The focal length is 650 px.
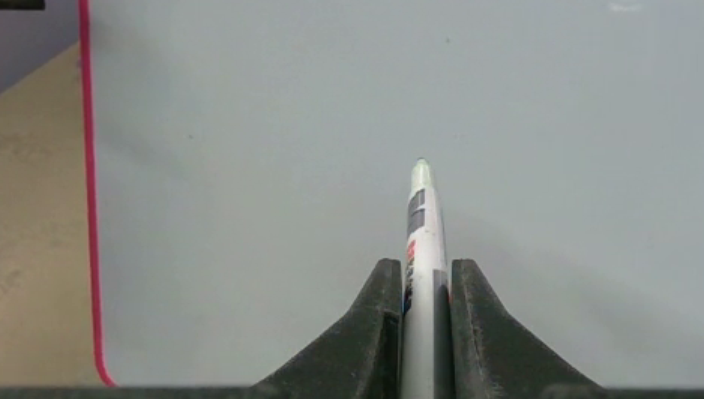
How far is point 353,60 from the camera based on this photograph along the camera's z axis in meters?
0.31

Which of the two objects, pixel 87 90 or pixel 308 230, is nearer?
pixel 308 230

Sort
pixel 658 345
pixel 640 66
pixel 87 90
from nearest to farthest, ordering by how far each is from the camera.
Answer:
pixel 640 66, pixel 658 345, pixel 87 90

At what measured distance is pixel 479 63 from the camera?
291 millimetres

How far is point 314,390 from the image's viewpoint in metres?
0.08

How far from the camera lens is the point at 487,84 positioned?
292 mm

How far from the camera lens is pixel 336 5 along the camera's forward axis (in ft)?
1.01

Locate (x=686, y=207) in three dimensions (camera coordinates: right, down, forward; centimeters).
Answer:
(15.0, 0.4, 27.6)

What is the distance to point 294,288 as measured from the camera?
348mm

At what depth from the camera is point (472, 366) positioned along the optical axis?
85 millimetres

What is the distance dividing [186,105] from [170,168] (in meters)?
0.04

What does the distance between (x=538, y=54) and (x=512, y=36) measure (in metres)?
0.01

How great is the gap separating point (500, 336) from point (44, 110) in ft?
2.21

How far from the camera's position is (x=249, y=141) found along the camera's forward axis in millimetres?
335

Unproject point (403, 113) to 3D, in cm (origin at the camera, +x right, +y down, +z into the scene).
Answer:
(2.5, -4.1, 30.7)

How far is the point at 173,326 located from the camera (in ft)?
1.24

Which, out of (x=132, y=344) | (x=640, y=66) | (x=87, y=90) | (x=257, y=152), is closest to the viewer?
(x=640, y=66)

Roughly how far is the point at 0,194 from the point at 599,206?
20.84 inches

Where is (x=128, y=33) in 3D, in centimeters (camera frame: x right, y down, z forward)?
(-11.2, -8.4, 34.9)

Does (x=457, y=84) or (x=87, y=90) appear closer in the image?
(x=457, y=84)

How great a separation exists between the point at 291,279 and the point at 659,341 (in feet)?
0.61

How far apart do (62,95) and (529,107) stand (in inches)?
21.41

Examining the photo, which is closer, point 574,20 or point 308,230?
point 574,20
